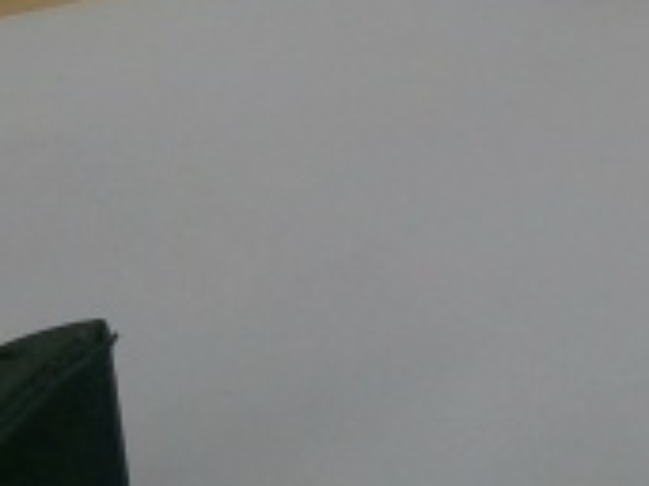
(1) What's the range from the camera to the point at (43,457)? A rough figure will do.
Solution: 8 cm.
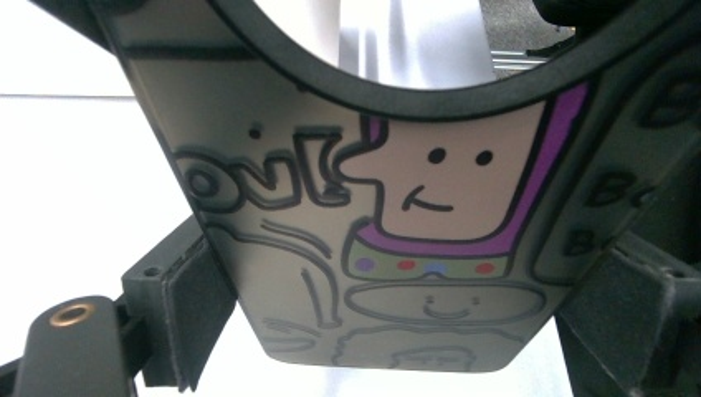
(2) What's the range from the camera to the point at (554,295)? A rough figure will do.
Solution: 7 cm.
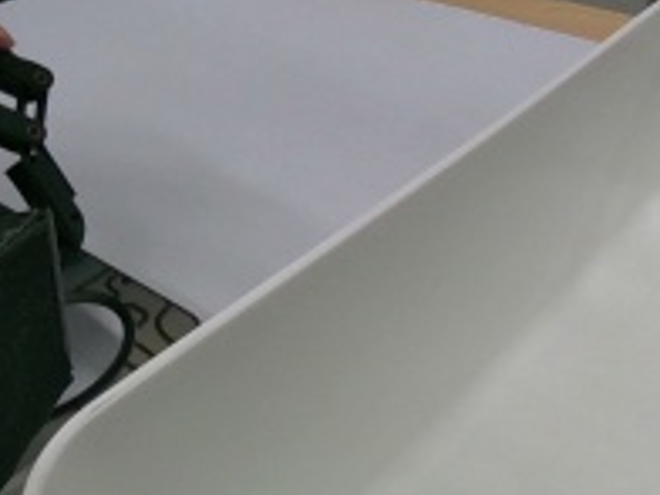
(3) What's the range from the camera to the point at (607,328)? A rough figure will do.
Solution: 26 cm.
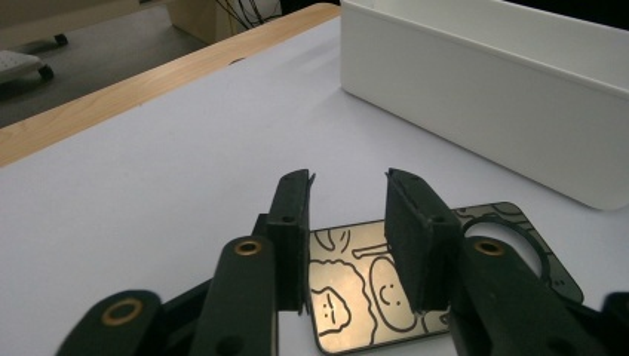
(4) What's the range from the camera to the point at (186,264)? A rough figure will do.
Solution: 21 cm.
